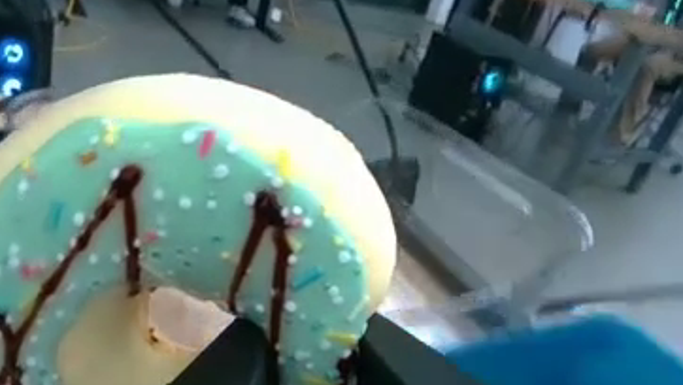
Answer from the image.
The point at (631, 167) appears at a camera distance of 3.494 meters.
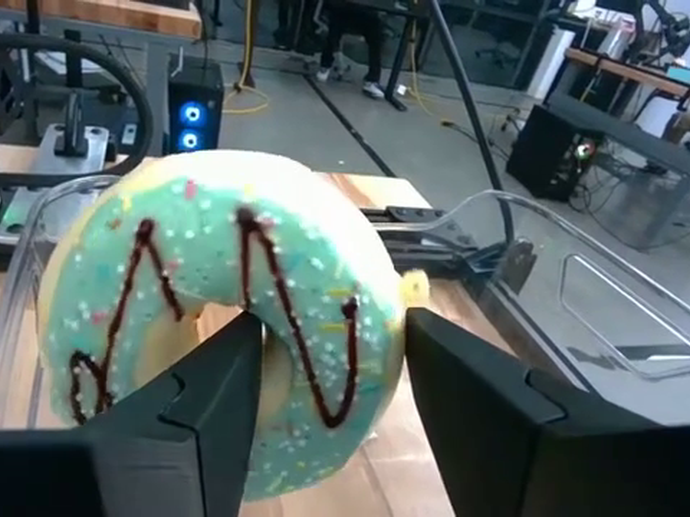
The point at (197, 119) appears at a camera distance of 1.887 meters.
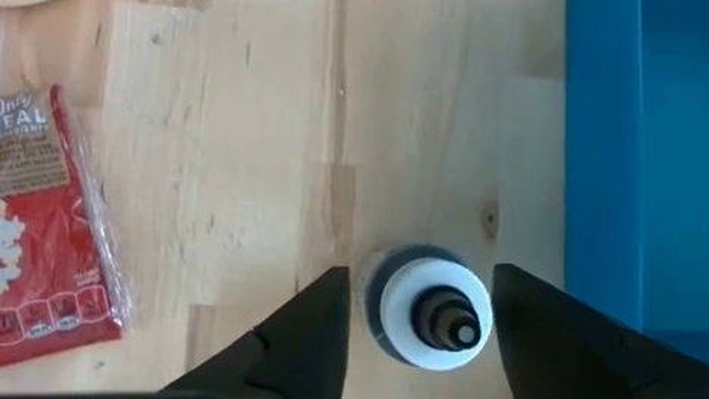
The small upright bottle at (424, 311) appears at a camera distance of 0.112 meters.
